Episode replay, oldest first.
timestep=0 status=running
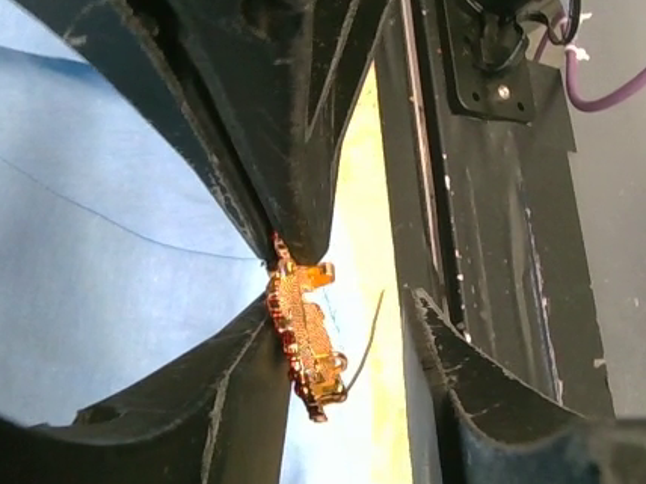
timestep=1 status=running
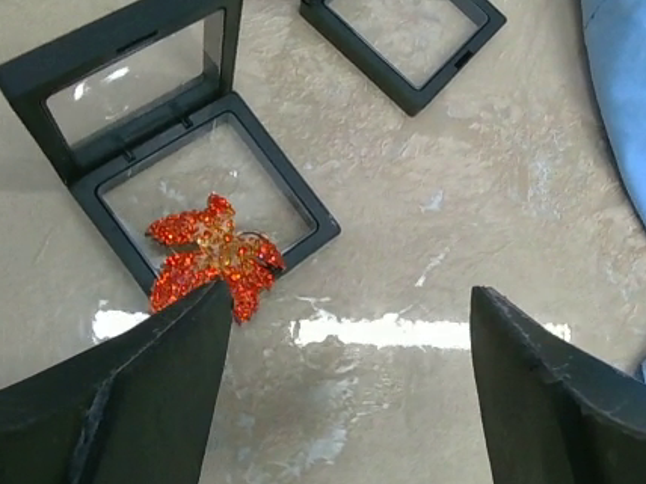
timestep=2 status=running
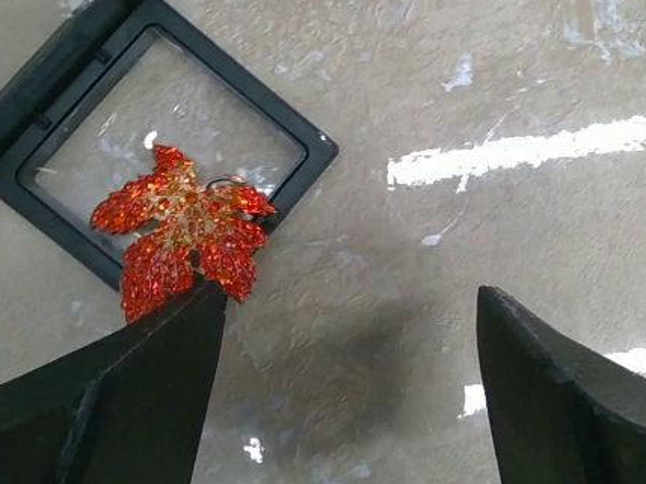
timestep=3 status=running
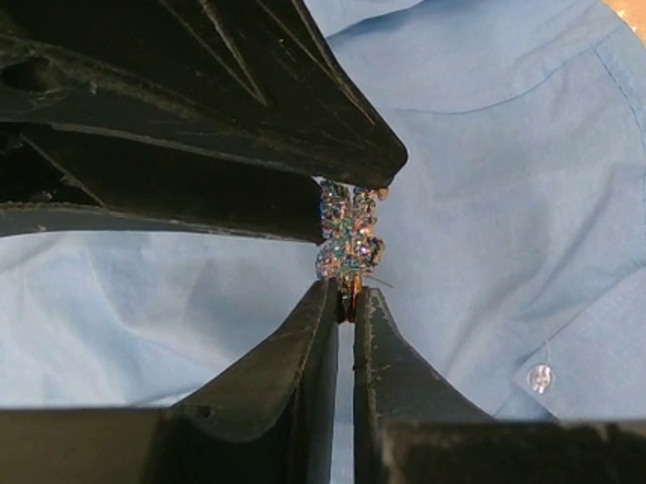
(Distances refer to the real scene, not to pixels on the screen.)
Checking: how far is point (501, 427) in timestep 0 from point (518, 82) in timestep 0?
around 36.0 centimetres
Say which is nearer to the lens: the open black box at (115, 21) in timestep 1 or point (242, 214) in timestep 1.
the open black box at (115, 21) in timestep 1
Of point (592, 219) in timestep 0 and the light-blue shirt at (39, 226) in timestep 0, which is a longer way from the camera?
point (592, 219) in timestep 0
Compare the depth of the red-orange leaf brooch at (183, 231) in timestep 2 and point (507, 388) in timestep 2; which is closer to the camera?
point (507, 388) in timestep 2
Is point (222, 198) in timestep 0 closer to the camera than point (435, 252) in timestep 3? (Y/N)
Y
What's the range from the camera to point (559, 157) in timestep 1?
around 25.9 centimetres
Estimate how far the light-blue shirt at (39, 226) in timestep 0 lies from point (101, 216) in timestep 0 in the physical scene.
around 2.2 centimetres
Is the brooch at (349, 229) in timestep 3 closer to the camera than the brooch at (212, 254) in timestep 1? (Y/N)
Y
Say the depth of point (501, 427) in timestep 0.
around 6.6 centimetres
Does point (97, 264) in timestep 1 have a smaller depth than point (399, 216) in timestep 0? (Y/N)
Y
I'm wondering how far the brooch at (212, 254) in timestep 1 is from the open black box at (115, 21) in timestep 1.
around 8.0 centimetres
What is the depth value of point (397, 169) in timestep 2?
around 17.3 centimetres
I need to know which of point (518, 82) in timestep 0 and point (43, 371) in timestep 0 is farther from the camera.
point (518, 82) in timestep 0
